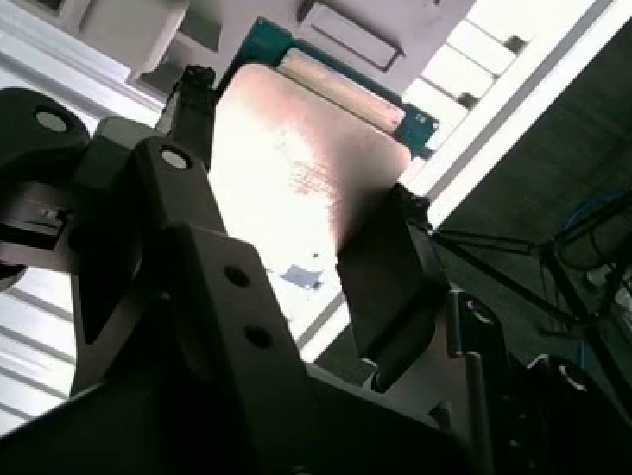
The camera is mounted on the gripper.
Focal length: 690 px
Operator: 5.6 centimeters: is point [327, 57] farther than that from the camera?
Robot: yes
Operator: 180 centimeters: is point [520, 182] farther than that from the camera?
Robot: no
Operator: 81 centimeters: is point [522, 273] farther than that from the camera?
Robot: yes
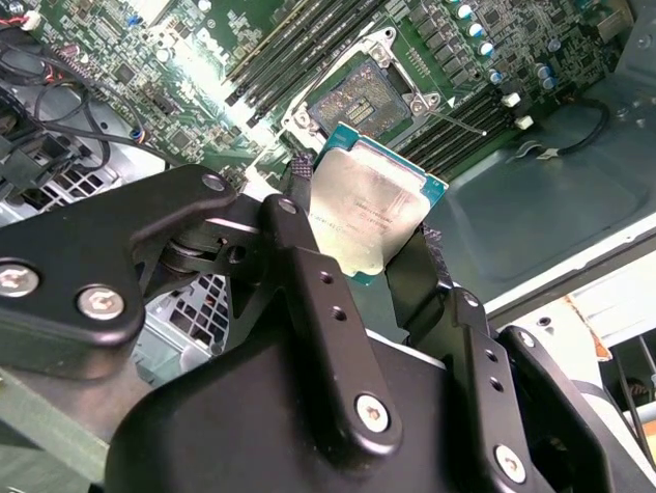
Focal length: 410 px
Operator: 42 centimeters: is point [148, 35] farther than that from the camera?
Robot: no
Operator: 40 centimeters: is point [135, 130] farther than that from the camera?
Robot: no
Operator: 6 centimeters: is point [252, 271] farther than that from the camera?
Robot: yes
